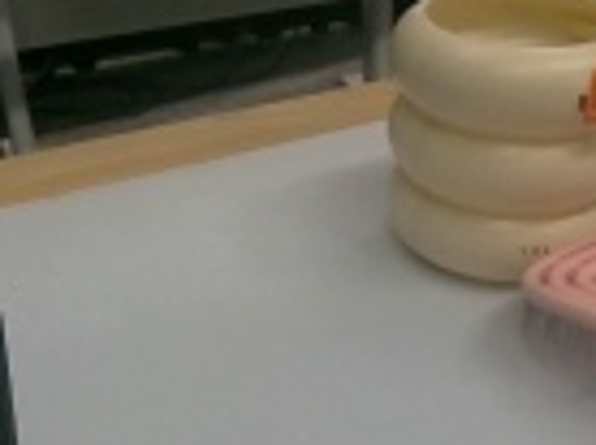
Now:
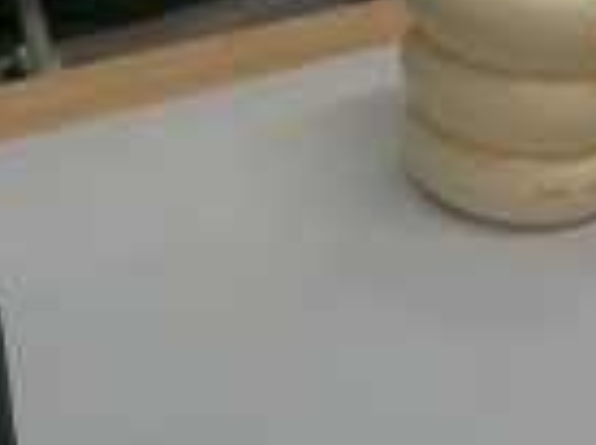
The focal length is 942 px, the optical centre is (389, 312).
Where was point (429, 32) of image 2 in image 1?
[415, 102]
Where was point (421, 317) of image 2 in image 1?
[410, 366]
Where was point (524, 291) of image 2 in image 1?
[508, 342]
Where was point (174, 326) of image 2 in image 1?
[173, 374]
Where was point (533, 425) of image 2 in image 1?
out of view
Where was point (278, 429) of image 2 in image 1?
out of view
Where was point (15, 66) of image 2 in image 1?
out of view
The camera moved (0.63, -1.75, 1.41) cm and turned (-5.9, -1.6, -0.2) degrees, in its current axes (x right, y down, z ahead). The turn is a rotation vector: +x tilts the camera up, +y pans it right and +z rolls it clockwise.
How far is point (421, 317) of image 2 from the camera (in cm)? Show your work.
Match in image 1: (410, 366)
Lens distortion: small
Corrected for the turn = (410, 366) rotated by (5.9, 1.6, 0.2) degrees = (436, 269)
Shift in y = 269 - 317 = -48 px
Pixels from centre = 269 - 312 = -43 px
Depth = (focal length × move down - pixels from centre × move ahead) / shift = (942 × (-1.75) - (-43) × 1.41) / (-48) = (-1648.5 - (-60.63)) / (-48) = -1587.87 / (-48) = 33.1 cm
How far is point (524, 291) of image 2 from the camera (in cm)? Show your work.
Match in image 1: (508, 342)
Lens distortion: small
Corrected for the turn = (508, 342) rotated by (5.9, 1.6, 0.2) degrees = (535, 245)
Shift in y = 245 - 291 = -46 px
Pixels from centre = 245 - 312 = -67 px
Depth = (focal length × move down - pixels from centre × move ahead) / shift = (942 × (-1.75) - (-67) × 1.41) / (-46) = (-1648.5 - (-94.47)) / (-46) = -1554.03 / (-46) = 33.8 cm
